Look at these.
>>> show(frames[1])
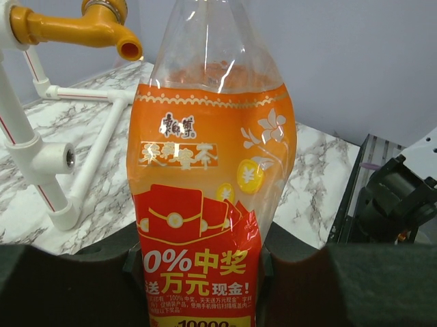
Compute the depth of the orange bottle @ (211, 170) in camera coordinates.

73 mm

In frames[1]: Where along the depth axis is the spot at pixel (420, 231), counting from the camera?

482 mm

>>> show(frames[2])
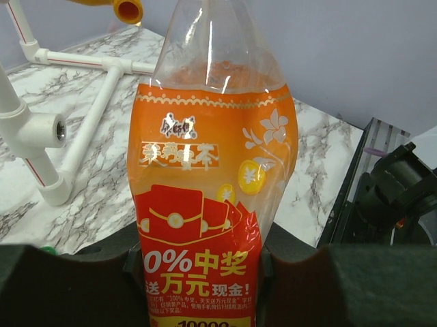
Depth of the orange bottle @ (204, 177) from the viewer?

72 mm

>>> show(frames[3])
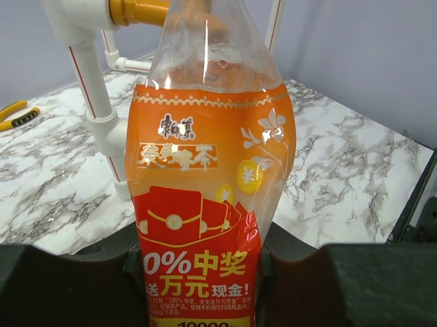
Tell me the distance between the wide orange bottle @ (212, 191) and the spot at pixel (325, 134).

572 mm

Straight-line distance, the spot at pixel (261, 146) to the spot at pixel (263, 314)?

48 mm

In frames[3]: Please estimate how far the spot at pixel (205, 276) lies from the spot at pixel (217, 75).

60 mm

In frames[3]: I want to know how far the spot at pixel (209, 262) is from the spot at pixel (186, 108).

44 mm

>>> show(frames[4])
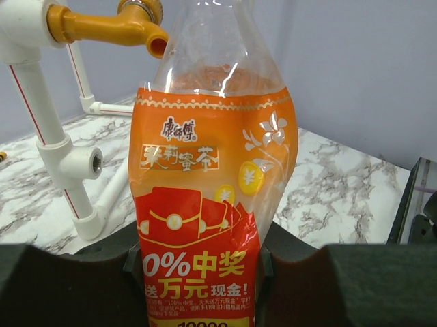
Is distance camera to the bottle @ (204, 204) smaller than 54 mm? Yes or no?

no

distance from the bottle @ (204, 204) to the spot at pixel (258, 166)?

20 mm

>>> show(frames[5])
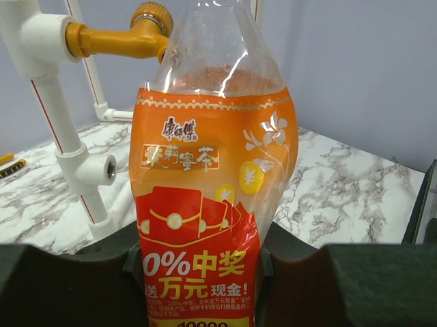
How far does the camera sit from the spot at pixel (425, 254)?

33 mm

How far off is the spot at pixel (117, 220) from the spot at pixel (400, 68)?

628 mm

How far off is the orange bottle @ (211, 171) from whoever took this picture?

74 mm

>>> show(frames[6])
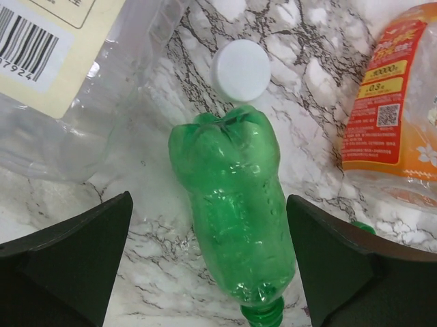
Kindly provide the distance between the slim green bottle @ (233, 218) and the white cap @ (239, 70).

94 mm

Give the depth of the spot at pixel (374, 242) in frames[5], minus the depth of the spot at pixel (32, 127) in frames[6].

347 mm

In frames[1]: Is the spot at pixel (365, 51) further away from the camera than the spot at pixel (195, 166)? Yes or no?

yes

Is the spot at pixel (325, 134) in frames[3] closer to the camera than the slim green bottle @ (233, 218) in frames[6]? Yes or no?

no

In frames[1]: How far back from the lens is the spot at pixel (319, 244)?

440 mm

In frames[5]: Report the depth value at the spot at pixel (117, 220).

412 mm

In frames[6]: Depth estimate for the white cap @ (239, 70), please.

171 mm

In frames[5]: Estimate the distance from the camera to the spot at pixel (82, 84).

640 mm

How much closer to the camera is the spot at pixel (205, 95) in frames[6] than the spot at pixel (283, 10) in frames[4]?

452 mm

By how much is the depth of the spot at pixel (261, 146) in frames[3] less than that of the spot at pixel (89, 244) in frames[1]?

313 mm

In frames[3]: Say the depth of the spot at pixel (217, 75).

82 mm

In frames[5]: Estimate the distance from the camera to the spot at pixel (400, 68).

557 mm

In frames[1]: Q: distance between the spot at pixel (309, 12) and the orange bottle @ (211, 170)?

656 mm

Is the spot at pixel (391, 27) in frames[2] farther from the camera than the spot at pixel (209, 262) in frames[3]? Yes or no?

yes

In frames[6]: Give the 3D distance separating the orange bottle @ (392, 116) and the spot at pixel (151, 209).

170 mm

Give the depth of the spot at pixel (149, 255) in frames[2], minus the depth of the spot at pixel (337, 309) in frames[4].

41 mm

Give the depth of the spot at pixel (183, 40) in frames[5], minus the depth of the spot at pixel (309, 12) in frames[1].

-505 mm

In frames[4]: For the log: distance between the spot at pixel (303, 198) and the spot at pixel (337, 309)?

487 mm

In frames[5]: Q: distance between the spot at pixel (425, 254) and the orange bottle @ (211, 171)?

51 mm

